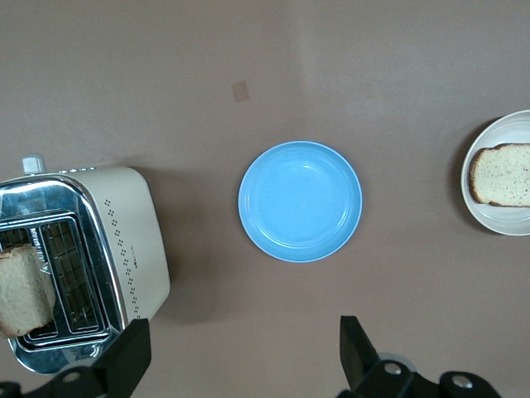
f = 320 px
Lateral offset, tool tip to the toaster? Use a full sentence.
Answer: Centering the tool tip on the toaster calls for a sideways translation of 0.195 meters to the left.
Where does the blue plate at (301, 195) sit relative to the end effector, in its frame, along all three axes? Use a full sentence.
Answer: From the current fingertip position, the blue plate is reached by moving 0.064 meters to the right, 0.042 meters up and 0.371 meters forward.
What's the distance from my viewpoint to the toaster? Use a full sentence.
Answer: The range from the camera to the toaster is 0.366 meters.
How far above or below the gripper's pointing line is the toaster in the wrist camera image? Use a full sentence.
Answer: The up/down offset of the toaster from the tool axis, in the tool frame, is 0.024 meters up.
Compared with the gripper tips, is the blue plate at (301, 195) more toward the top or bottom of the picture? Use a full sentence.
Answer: The blue plate at (301, 195) is nearer the top of the picture than the gripper tips.
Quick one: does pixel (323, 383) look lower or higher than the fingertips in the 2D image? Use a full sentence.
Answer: In the 2D image, pixel (323, 383) appears lower than the fingertips.
